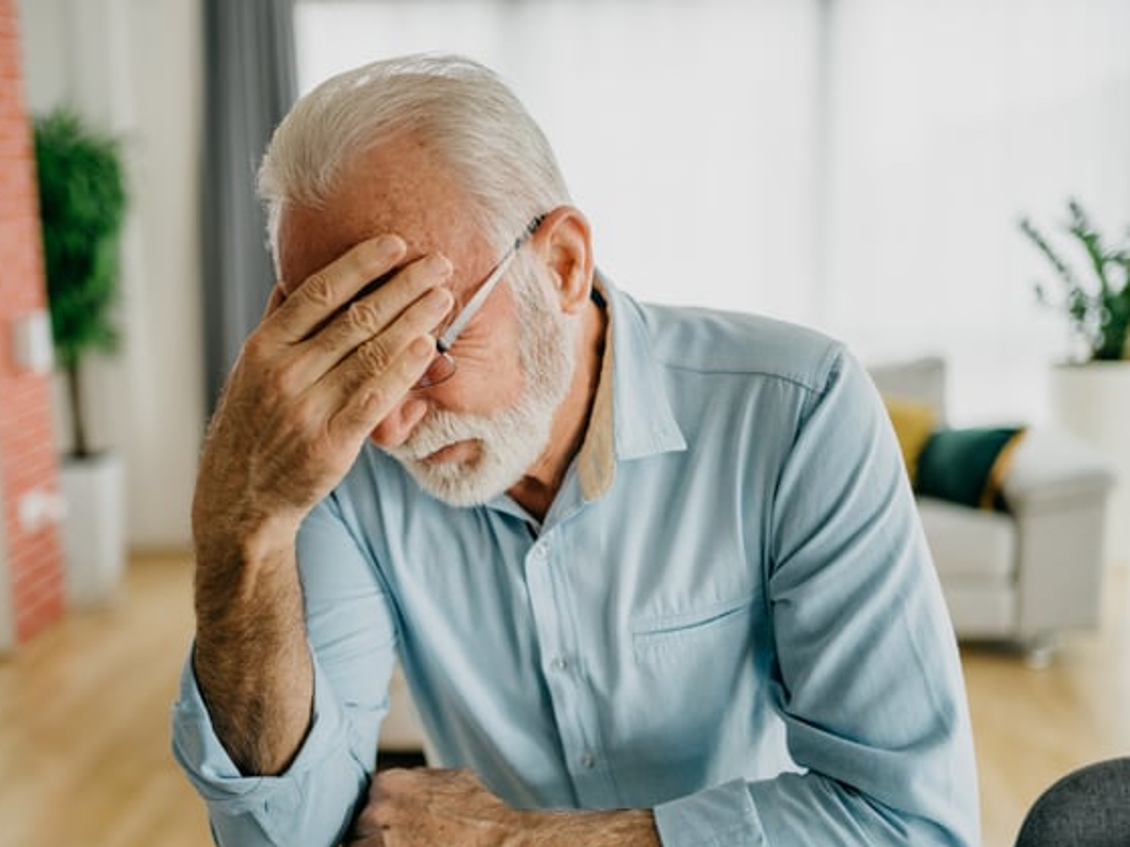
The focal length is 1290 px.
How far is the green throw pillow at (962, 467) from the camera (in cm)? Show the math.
Edge pixels: (915, 494), (1024, 428)
True size: about 42.8 cm
Size in the image = sqrt((1024 - 915)^2 + (494 - 428)^2) = 127 px
Depth = focal length * true size / size in the image = 1290 * 42.8 / 127 = 434.7 cm
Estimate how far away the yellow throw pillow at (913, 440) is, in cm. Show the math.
Edge pixels: (885, 398), (912, 483)
True size: about 31.1 cm
Size in the image = sqrt((912 - 885)^2 + (483 - 398)^2) = 89 px
Depth = focal length * true size / size in the image = 1290 * 31.1 / 89 = 450.8 cm
